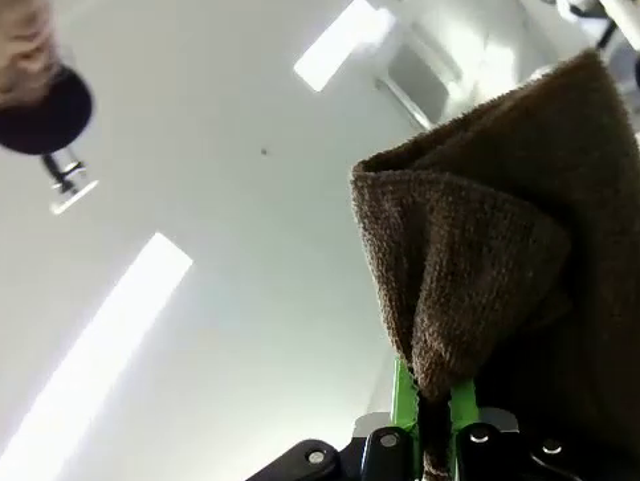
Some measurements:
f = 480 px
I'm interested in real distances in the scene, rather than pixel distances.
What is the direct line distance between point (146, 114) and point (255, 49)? 0.73 m.
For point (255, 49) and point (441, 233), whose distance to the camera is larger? Point (255, 49).
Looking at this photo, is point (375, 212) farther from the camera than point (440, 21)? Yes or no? No.
